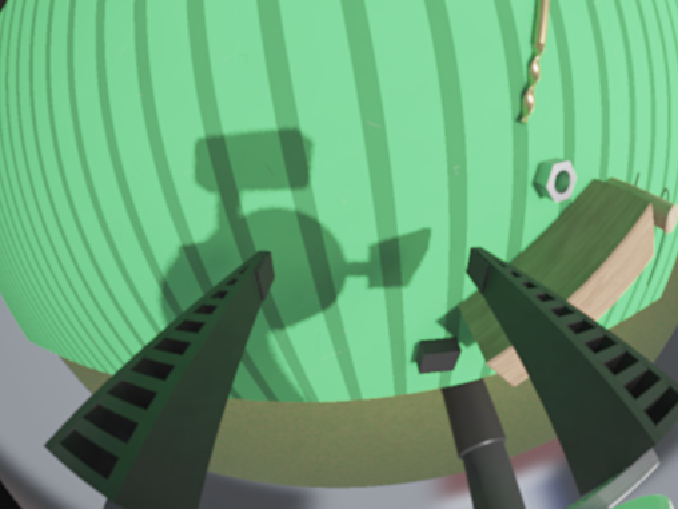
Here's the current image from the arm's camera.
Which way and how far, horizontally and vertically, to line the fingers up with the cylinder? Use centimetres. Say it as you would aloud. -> right twenty centimetres, up four centimetres
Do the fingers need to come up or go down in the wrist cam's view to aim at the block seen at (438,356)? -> down
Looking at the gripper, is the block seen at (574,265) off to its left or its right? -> right
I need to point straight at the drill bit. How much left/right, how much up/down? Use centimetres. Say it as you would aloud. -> right ten centimetres, up twelve centimetres
